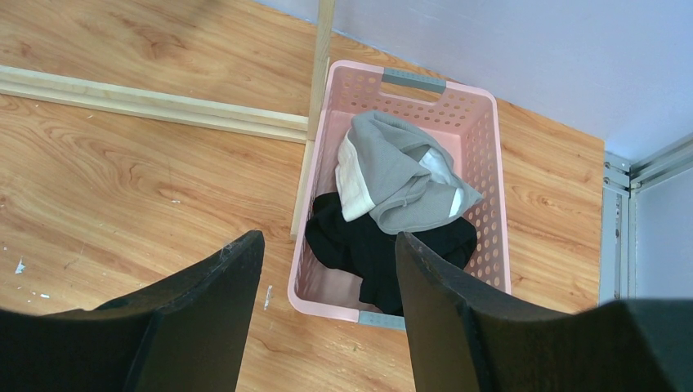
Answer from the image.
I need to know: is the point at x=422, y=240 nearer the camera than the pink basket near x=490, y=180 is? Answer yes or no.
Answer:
Yes.
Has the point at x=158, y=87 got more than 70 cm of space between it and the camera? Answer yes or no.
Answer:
No.
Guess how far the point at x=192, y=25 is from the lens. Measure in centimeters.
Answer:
52.3 cm.
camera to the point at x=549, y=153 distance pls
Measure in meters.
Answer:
0.519 m.
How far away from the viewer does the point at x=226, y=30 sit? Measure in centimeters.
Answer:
52.8 cm.
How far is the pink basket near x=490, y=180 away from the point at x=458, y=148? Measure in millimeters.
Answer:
108 mm.
